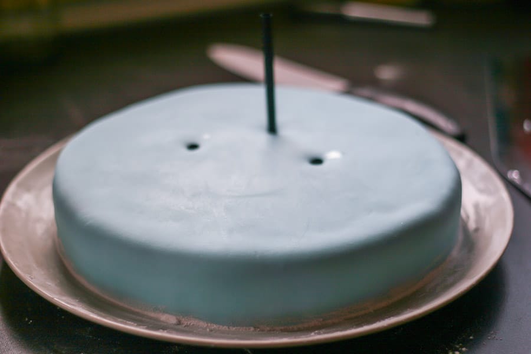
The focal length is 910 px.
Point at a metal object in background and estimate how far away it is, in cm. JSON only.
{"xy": [324, 81], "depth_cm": 81.5}
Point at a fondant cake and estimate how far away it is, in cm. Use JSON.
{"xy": [253, 205], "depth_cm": 51.2}
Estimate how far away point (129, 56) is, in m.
0.986
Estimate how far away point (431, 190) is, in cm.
53.0
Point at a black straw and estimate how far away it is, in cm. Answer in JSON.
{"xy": [268, 71], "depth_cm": 57.3}
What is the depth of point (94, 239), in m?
0.514
